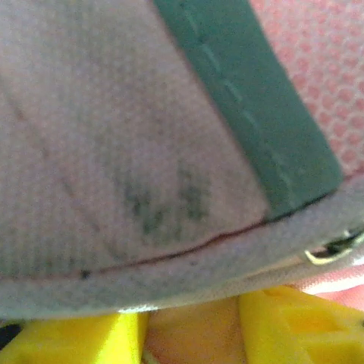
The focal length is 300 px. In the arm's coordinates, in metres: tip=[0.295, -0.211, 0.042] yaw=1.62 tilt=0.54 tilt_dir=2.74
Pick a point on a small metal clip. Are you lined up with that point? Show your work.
Small metal clip: pixel (344, 244)
Where the gripper would land: (191, 290)
Gap right in the image ≈ 0.022 m
Gap up in the image ≈ 0.020 m
Image right, in the arm's axes = (cos(yaw), sin(yaw)) = (cos(1.62), sin(1.62)) = (-0.049, 0.999)
Image up, in the arm's axes = (-sin(yaw), cos(yaw)) = (-0.999, -0.049)
Move = gap right × image right + gap up × image up = 0.022 × (-0.049, 0.999) + 0.020 × (-0.999, -0.049) = (-0.021, 0.021) m
New position = tip + move = (0.295, -0.211) + (-0.021, 0.021) = (0.274, -0.190) m
Distance to move = √((-0.021)² + 0.021²) = 0.030 m
Lined up (within 0.02 m)? 0.030 ≥ 0.02, so no
